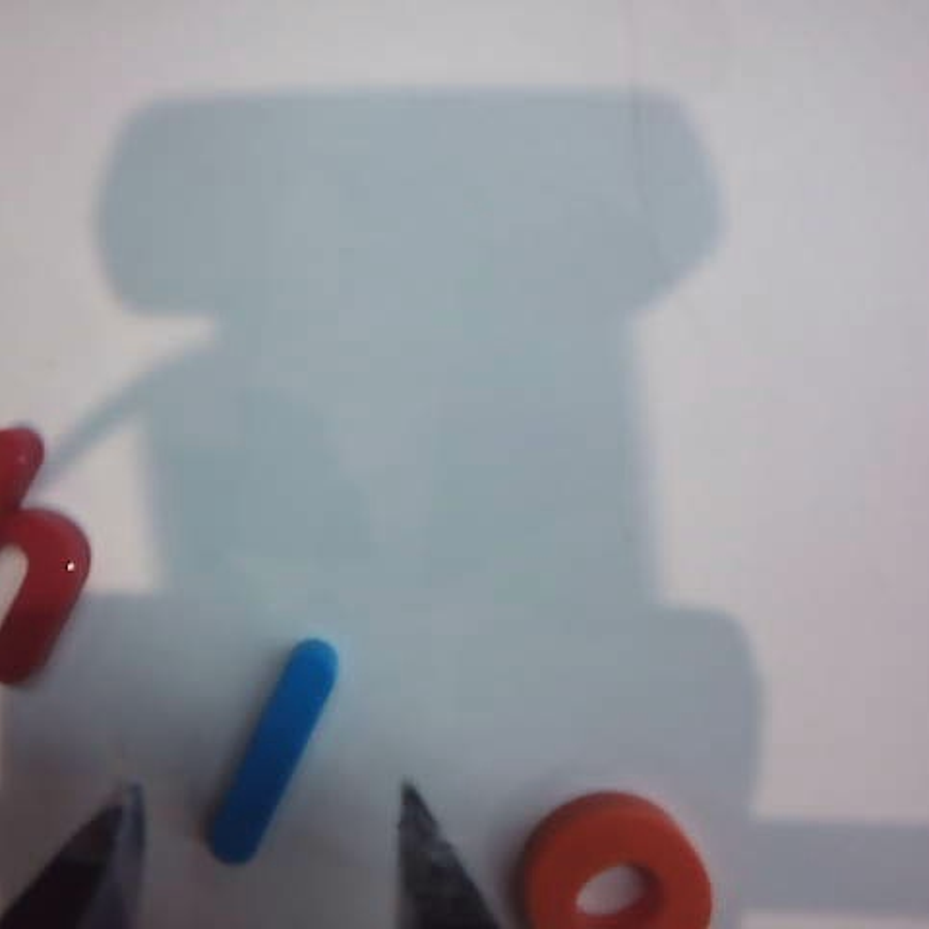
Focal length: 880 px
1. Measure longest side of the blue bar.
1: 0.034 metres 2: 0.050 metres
1: 0.034 metres
